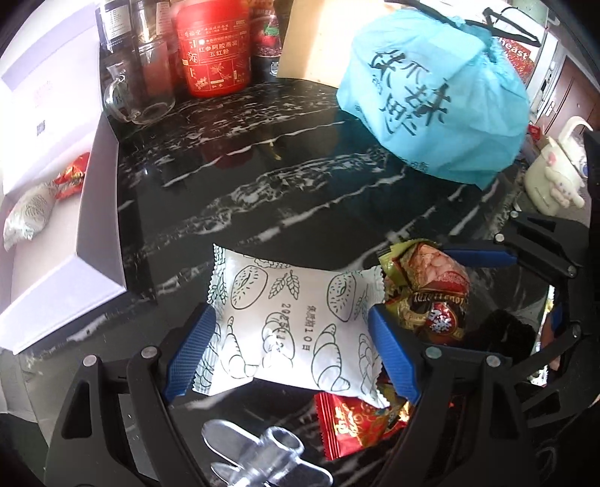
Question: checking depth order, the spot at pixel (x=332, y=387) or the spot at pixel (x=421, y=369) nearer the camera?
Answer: The spot at pixel (x=421, y=369), it seems.

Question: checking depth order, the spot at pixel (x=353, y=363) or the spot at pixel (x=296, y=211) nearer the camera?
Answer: The spot at pixel (x=353, y=363), it seems.

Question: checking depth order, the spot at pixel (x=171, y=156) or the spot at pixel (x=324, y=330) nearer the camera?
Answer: The spot at pixel (x=324, y=330), it seems.

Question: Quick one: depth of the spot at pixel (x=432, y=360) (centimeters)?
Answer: 6.2 cm, roughly.

